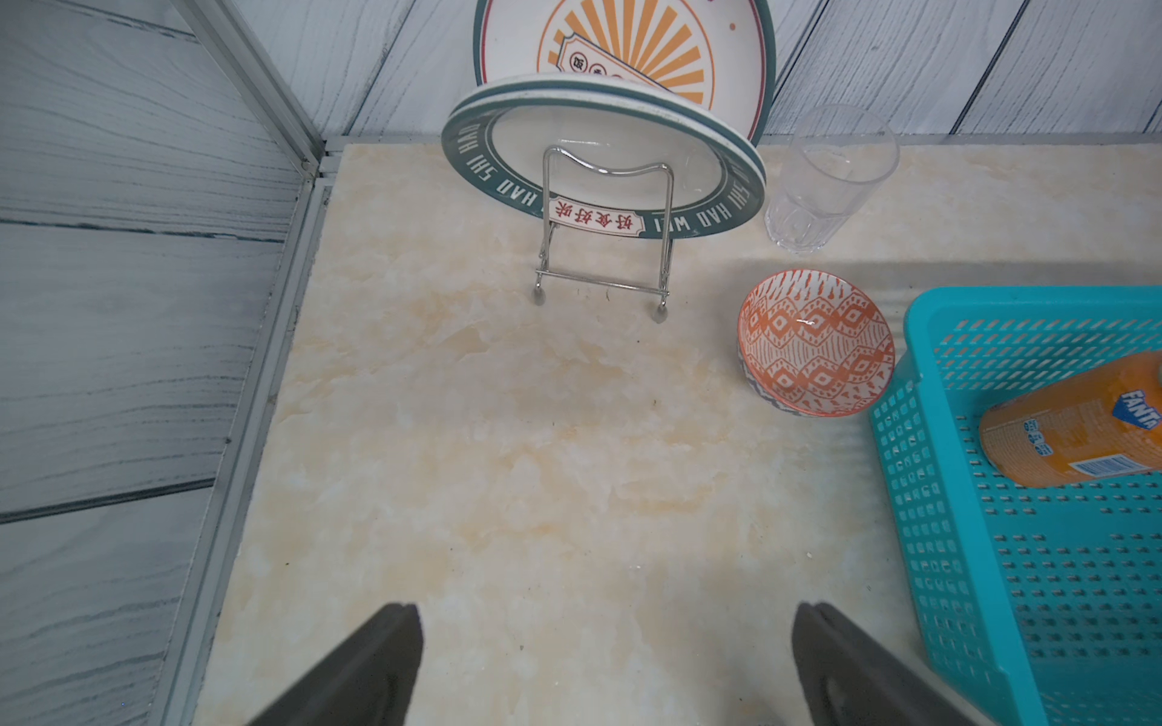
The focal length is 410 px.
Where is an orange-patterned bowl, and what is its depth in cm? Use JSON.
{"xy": [817, 349], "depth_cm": 34.5}
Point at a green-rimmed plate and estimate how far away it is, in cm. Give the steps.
Pixel: (696, 49)
Opposite edges: (475, 69), (774, 69)
Span in the image = 774 − 475 = 299 px
Real span ≈ 19.3 cm
Distance from the camera = focal length × real span ÷ span in the image = 410 × 19.3 ÷ 299 = 26.5 cm
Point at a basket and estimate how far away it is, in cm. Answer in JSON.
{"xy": [1035, 568], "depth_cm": 29.8}
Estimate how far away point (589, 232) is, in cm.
39.7
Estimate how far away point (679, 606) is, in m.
0.289
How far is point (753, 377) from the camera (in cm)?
30.0
